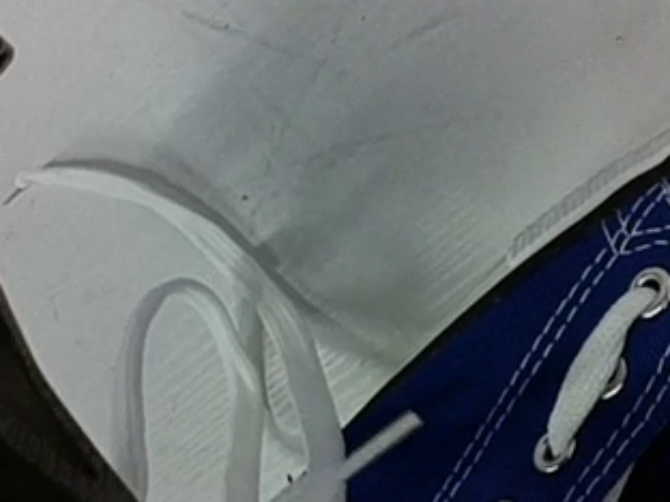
[request] Which lies at the greater depth: point <355, 11> or point <546, 470>? Answer in JSON.
[reply] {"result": "point <355, 11>"}
[request] depth from camera for point <280, 136>
I need it in millimetres. Roughly is fine. Answer in JSON.
[reply] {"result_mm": 208}
[request] i need the depth for point <1, 168>
I need it in millimetres. Roughly is fine. Answer in JSON.
[reply] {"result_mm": 266}
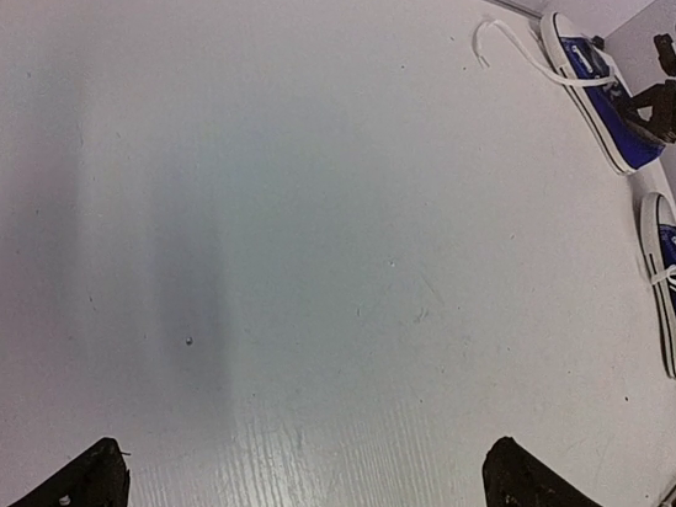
[request] Which lies at the greater depth: point <21, 51> or point <547, 414>? Answer in JSON.
[reply] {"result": "point <547, 414>"}
[request] depth from camera for point <341, 406>
I need it in millimetres. Roughly is fine. Answer in JSON.
[reply] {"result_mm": 250}
[request] i need the depth for point <37, 5>
I need it in millimetres. Roughly is fine. Answer in JSON.
[reply] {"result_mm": 236}
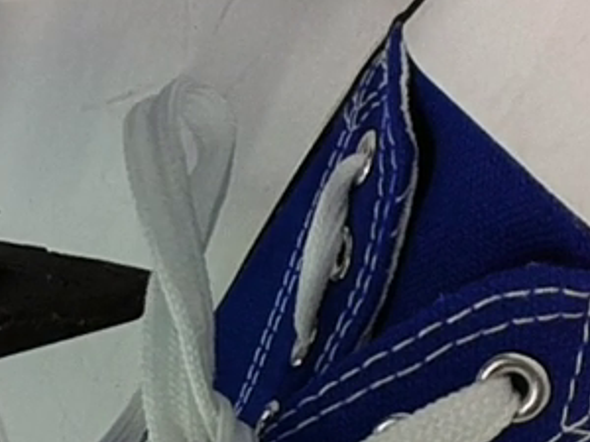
[request] Which lies at the greater depth: point <482, 116> or point <242, 299>? Answer in JSON.
[reply] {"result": "point <242, 299>"}
[request] depth from camera for point <382, 179>
I need it in millimetres. Roughly is fine. Answer in JSON.
[reply] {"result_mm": 108}
[request] i need the depth for point <490, 171>
I need it in millimetres. Roughly is fine. Answer in JSON.
[reply] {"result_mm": 91}
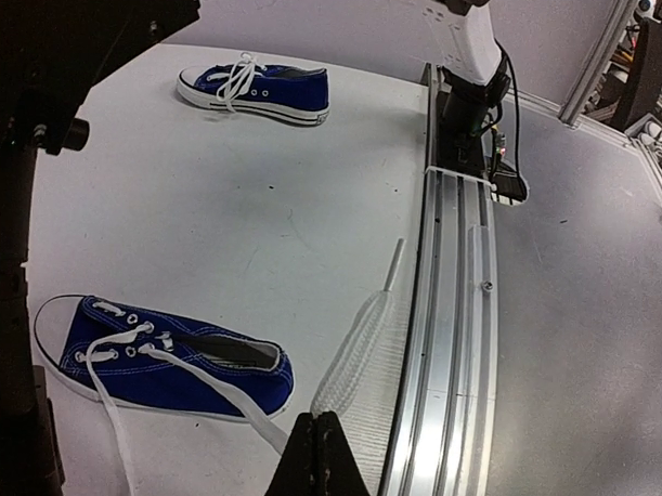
[request] Which lies at the greater depth: point <141, 14> or point <257, 470>? Answer in JSON.
[reply] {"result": "point <257, 470>"}
[request] depth from camera for point <546, 95>
I need it in millimetres. Roughly is fine. Answer in JSON.
[reply] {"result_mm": 614}
[request] i need the depth for point <506, 118>
I need it in millimetres. Roughly is fine. Answer in JSON.
[reply] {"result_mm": 578}
